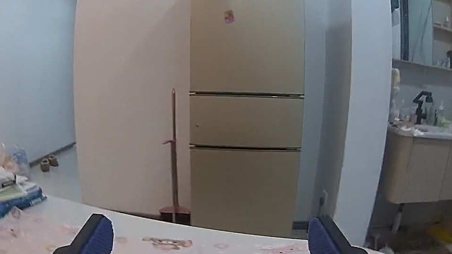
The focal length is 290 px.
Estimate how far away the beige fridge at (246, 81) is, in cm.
131.0
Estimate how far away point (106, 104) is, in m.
1.867
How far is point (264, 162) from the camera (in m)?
1.327
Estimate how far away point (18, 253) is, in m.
0.423
